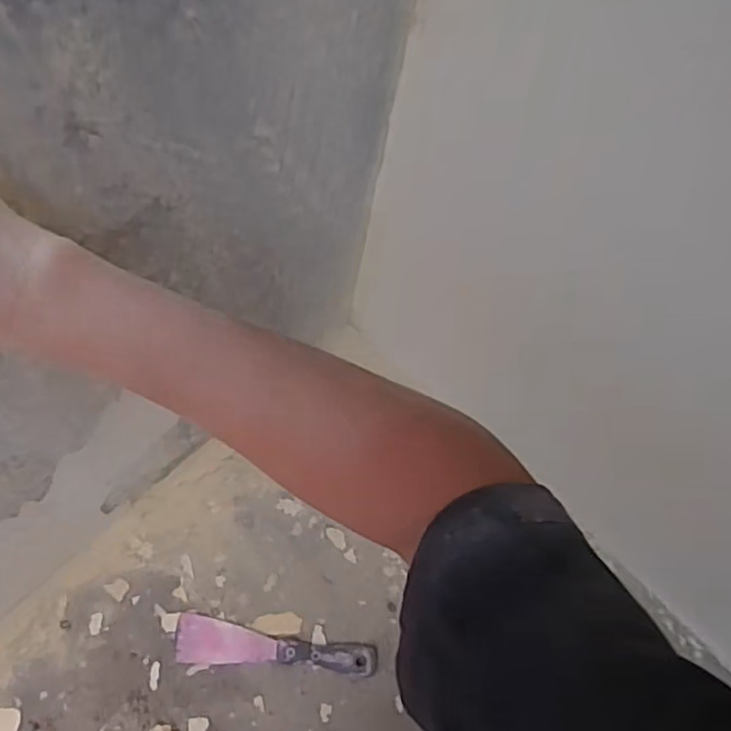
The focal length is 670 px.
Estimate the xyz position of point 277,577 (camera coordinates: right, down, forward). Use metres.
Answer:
(-0.097, 0.230, 0.697)

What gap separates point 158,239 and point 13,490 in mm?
239

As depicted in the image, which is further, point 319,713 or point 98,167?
point 319,713

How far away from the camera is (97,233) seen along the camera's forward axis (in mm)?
395

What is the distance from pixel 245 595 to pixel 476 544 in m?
0.479

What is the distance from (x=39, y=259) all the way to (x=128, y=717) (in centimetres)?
53.2

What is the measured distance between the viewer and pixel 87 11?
1.005ft

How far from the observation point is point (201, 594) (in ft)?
2.231

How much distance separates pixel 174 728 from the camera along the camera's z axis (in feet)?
2.018

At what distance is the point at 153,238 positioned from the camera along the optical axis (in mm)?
441

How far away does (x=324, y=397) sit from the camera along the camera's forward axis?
0.300 meters

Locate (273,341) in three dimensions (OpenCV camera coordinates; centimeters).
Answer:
(-4.2, -0.9, 29.4)

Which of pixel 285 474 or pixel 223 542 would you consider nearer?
pixel 285 474

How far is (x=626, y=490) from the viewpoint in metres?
0.737

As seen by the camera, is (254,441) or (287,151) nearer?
(254,441)

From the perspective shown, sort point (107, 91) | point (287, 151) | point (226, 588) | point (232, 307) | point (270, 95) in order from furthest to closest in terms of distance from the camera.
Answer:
point (226, 588) → point (232, 307) → point (287, 151) → point (270, 95) → point (107, 91)

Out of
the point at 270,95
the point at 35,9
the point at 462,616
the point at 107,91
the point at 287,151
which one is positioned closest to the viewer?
the point at 462,616

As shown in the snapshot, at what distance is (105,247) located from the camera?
40.5 centimetres

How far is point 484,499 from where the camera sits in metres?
0.288

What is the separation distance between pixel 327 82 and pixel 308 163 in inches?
2.45

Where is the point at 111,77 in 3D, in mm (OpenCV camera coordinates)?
(-128, -141, 338)

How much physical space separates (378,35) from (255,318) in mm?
251

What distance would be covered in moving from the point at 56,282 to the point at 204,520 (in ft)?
1.603
